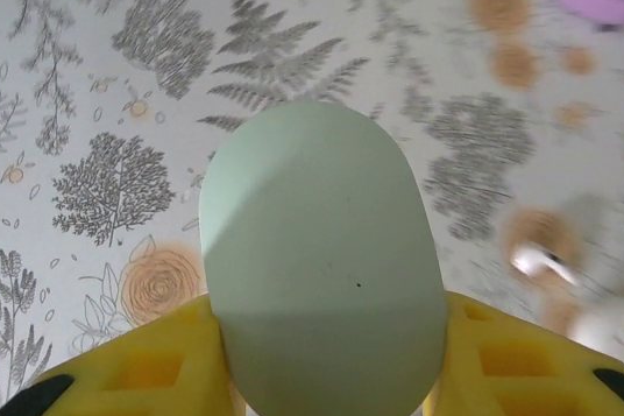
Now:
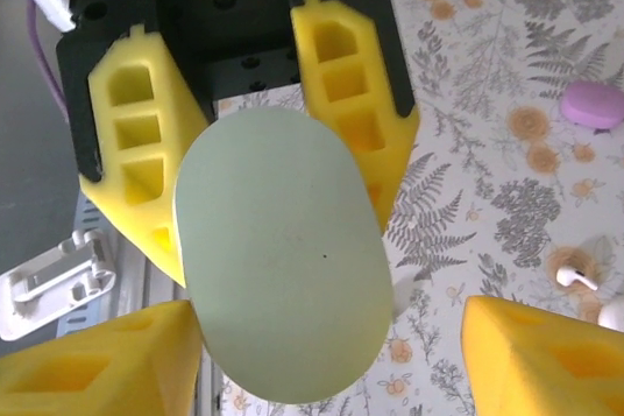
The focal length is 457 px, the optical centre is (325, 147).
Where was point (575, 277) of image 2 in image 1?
[544, 262]
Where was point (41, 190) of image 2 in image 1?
out of view
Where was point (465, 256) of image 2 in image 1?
hidden
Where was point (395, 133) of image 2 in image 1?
moved
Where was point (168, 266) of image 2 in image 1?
out of view
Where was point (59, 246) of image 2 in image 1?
out of view
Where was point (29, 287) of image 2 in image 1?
out of view
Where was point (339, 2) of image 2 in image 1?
out of view
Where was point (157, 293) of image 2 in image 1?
out of view
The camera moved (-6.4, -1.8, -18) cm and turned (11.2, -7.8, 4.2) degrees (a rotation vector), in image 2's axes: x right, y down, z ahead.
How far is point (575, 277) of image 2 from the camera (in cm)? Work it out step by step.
In image 1: (544, 262)
Lens distortion: small
Without the rotation = (544, 262) rotated by (-11.2, 7.8, -4.2) degrees = (660, 356)
Parallax in x = 660 - 575 = 85 px
Pixels from centre = 660 - 325 = 335 px
Depth = (focal length · move right - pixels from centre · move ahead) / parallax = (457 · (-6.4) - 335 · (-18)) / 85 = (-2924.8 - (-6030)) / 85 = 3105.2 / 85 = 36.5 cm
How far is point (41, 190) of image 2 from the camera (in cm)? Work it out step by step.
In image 1: out of view, so can't triangulate
Depth by eye ≈ 49.2 cm
